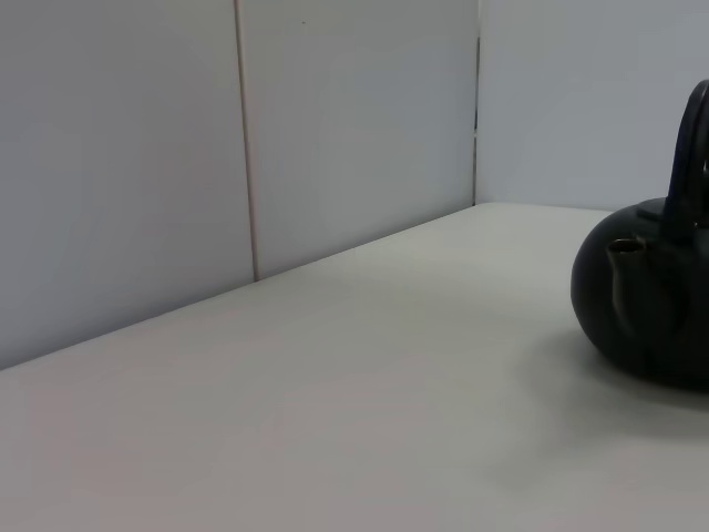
<question>Need depth of pixel (461, 126) from the camera. Give it in m.</question>
<answer>0.828 m</answer>
<question>Give a pixel on the pale panelled wall, and its distance along the optical axis in m. (Use 'absent' if it's out of view.)</question>
<answer>(223, 145), 0.526 m</answer>
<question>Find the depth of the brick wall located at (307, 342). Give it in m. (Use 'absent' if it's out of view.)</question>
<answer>absent</answer>
